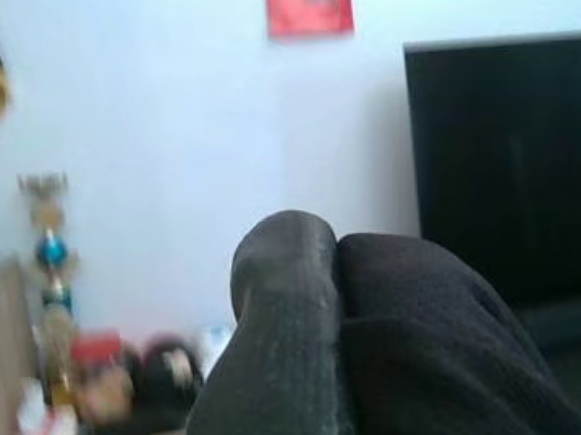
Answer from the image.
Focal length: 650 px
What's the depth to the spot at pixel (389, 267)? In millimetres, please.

88

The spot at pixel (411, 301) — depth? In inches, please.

3

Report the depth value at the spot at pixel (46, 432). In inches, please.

43

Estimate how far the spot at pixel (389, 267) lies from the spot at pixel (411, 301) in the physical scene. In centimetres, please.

1

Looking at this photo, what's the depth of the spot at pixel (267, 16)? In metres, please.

1.42

